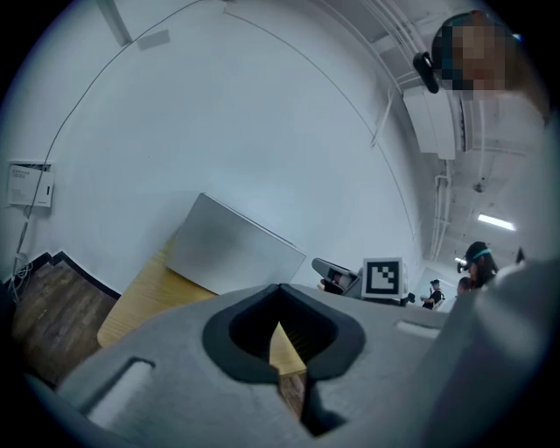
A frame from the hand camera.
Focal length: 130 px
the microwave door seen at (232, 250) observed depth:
37cm
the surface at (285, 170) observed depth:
74cm
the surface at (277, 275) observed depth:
45cm
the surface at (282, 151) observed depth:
71cm
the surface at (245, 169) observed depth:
64cm
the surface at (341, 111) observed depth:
82cm
